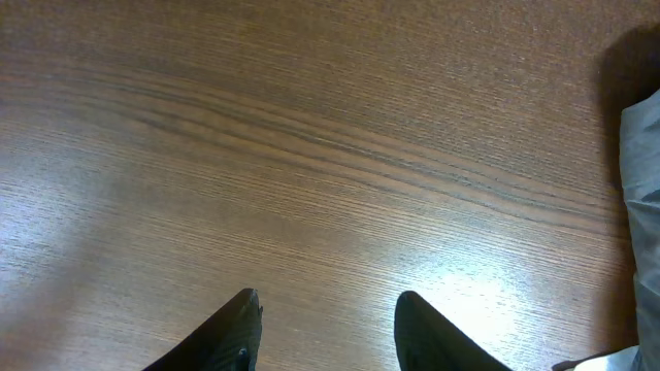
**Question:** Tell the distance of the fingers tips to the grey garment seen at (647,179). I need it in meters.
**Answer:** Roughly 0.232 meters.

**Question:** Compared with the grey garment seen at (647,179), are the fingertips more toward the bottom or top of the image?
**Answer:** Bottom.

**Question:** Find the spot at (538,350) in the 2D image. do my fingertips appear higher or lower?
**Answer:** Higher.

